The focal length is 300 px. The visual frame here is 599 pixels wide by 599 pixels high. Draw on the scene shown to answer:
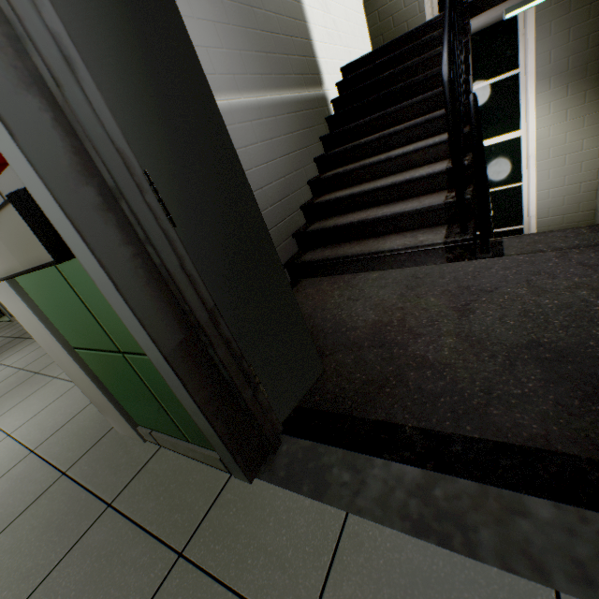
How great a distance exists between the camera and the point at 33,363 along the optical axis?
3350 mm

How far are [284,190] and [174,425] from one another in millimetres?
2242

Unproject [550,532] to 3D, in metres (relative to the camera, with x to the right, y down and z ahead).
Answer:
(0.62, 0.58, 0.74)

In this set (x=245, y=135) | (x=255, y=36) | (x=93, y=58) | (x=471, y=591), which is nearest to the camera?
(x=471, y=591)

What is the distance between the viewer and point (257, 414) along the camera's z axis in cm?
114

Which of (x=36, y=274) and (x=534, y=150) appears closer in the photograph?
(x=36, y=274)

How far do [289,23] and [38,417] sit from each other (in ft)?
13.7

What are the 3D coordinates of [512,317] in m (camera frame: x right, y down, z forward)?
(1.00, 0.09, 1.41)

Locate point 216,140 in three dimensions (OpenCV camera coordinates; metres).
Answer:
(-0.29, -0.55, 1.04)

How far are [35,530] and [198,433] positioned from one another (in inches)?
35.5

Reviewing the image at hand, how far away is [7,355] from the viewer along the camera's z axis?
4.05 meters

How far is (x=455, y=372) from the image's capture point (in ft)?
4.11

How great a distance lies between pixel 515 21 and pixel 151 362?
6607 millimetres

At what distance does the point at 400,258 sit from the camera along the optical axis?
7.27 feet

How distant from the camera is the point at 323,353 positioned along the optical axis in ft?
5.51

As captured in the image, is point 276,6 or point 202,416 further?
point 276,6

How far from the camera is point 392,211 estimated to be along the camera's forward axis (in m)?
2.37

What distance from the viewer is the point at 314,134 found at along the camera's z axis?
3.34 metres

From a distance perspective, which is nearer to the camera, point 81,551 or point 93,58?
point 93,58

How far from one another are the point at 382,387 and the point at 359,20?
5.98 meters

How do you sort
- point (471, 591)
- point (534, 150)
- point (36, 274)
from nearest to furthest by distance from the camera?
point (471, 591) → point (36, 274) → point (534, 150)

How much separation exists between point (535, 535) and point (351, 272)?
1916 mm

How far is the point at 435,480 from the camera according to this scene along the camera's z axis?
929 millimetres
